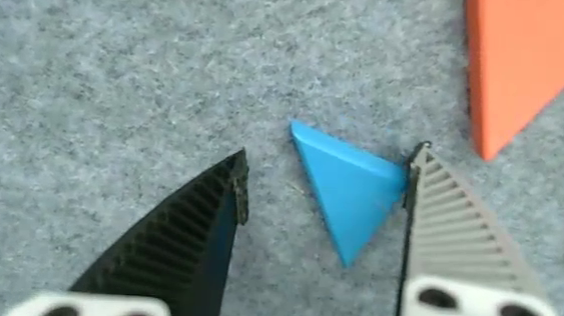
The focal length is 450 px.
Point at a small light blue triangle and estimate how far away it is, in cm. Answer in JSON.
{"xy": [349, 182], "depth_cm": 11.9}
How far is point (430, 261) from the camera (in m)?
0.083
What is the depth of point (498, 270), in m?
0.080
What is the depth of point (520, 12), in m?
0.099
